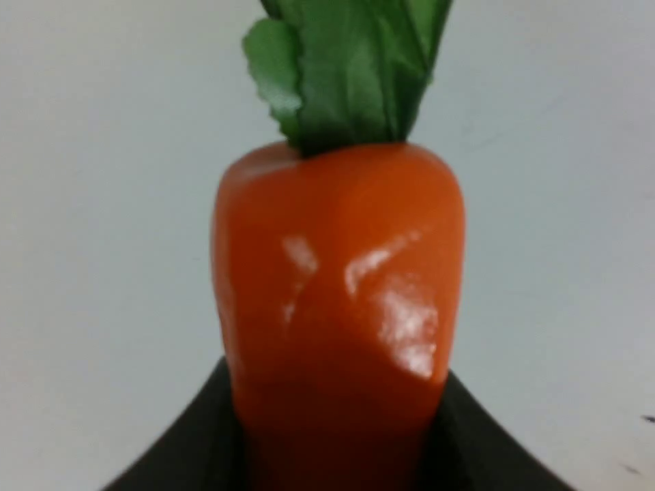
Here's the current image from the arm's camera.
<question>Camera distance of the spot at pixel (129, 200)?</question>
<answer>8.5 in</answer>
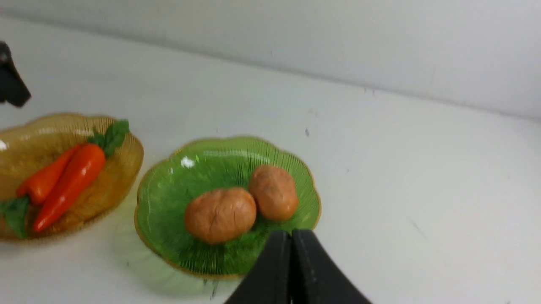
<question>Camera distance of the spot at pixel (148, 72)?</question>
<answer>32.2 in</answer>
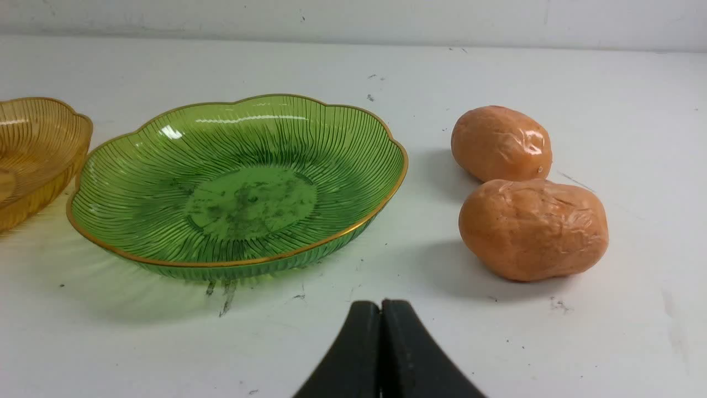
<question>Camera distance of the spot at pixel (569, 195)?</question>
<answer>12.2 in</answer>
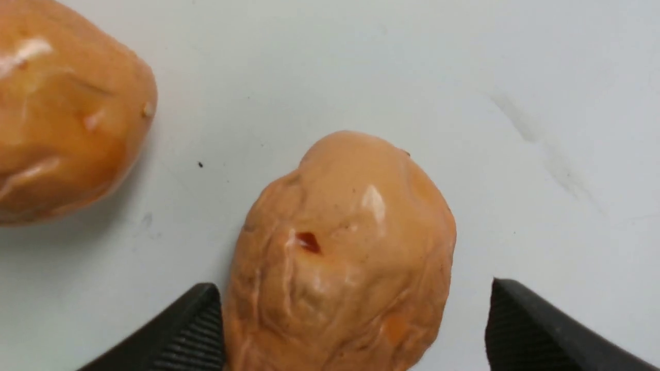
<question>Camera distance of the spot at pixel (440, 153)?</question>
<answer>6.4 in</answer>
